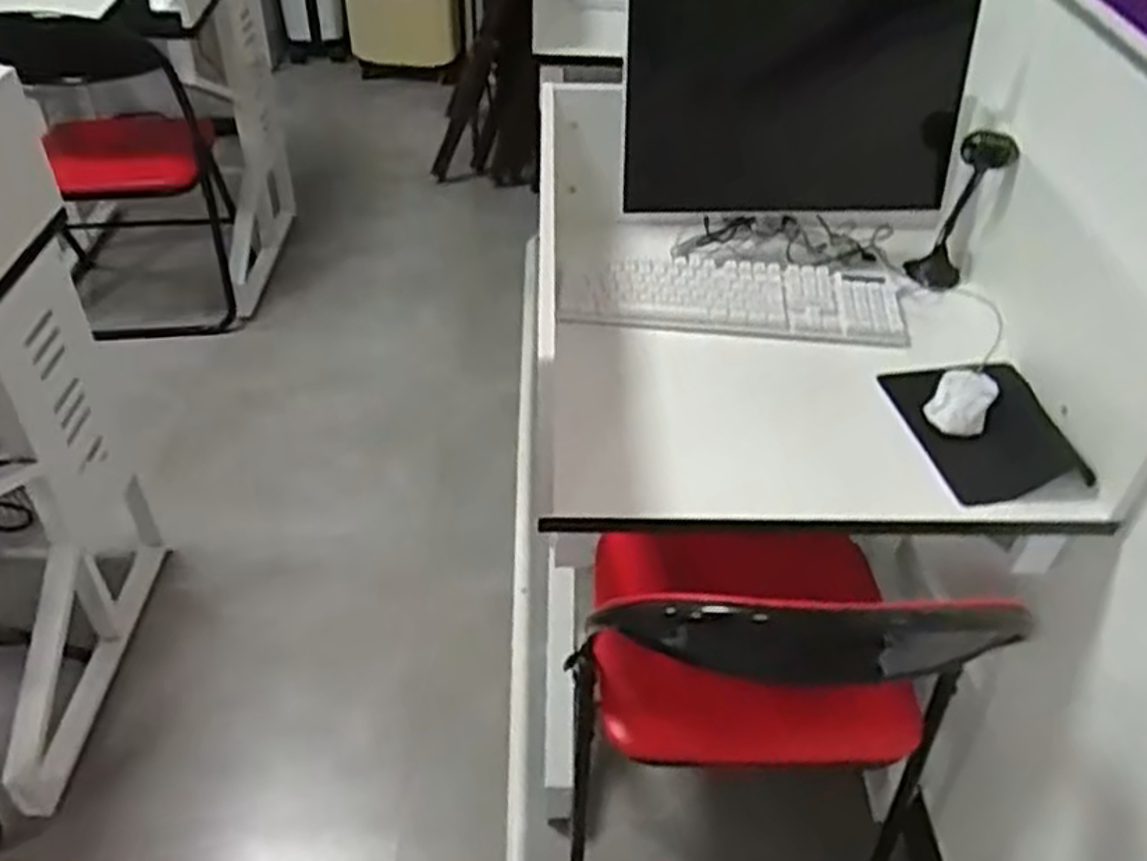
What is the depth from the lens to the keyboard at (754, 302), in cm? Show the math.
Edges: (564, 283), (902, 311)
True size across the view ≈ 40.2 cm
Size in pixels = √((902 − 564)² + (311 − 283)²) = 339 px
Focal length ≈ 940 px
Distance = focal length × true size ÷ size in pixels = 940 × 40.2 ÷ 339 = 111.5 cm
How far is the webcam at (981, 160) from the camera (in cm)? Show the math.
Edges: (999, 131), (924, 287)
True size across the view ≈ 20.0 cm
Size in pixels = √((999 − 924)² + (287 − 131)²) = 173 px
Distance = focal length × true size ÷ size in pixels = 940 × 20.0 ÷ 173 = 108.7 cm
